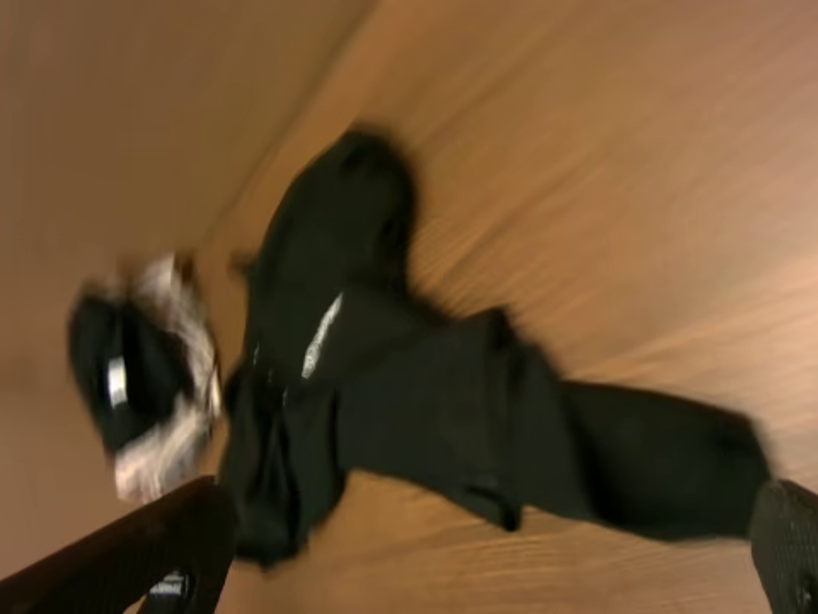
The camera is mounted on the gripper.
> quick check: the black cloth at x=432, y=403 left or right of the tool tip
Left, judging by the image.
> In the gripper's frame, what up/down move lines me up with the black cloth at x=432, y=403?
The gripper should go 16.6 cm down.
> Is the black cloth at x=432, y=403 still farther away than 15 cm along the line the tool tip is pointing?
yes
